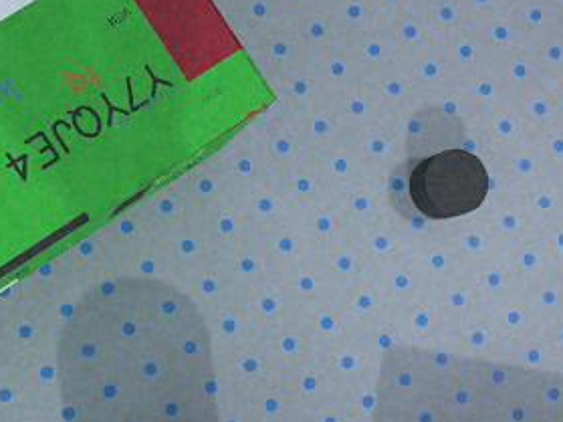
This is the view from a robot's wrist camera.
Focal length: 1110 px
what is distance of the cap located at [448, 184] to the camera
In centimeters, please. approx. 25.5 centimeters
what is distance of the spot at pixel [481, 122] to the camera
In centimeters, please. approx. 27.1 centimeters
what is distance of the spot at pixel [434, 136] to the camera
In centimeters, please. approx. 26.8 centimeters
